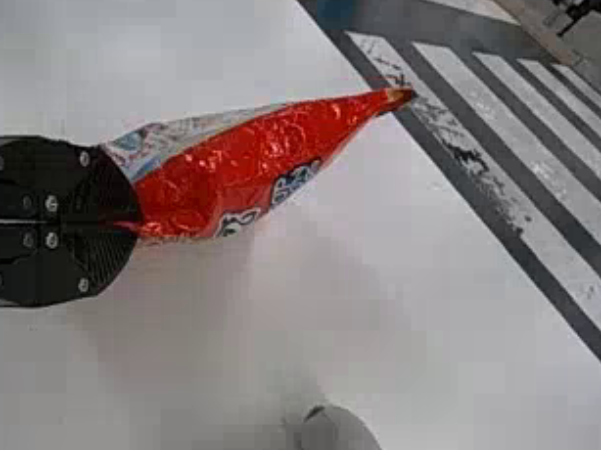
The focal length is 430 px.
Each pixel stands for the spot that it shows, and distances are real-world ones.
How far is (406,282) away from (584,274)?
7.664 feet

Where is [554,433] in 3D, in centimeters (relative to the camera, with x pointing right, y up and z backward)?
(22.0, -18.1, -38.5)

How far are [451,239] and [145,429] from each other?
371 mm

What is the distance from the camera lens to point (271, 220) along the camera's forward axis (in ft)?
1.222

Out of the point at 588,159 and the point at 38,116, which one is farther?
the point at 588,159

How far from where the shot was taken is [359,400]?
1.011 feet

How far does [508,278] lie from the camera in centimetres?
49.1

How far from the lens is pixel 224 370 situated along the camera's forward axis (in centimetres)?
27.2

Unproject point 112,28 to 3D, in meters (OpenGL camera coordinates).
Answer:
(-0.199, 0.209, -0.432)

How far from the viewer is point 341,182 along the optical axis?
0.454 meters

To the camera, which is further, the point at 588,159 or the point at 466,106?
the point at 588,159

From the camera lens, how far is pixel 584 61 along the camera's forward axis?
5.665m

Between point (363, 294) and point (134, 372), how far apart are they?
200 millimetres

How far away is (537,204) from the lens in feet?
8.345

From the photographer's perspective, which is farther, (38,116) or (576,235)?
(576,235)

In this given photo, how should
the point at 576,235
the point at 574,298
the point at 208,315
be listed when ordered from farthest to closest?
the point at 576,235 → the point at 574,298 → the point at 208,315

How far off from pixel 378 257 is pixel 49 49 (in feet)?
1.188

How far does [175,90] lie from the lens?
41.8 centimetres

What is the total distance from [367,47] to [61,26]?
2660mm

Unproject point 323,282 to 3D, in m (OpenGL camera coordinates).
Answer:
(0.019, -0.048, -0.359)

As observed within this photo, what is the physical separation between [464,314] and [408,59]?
2935 mm

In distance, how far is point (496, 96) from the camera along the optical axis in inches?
134.05

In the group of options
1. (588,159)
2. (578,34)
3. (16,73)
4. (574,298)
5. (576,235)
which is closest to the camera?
(16,73)
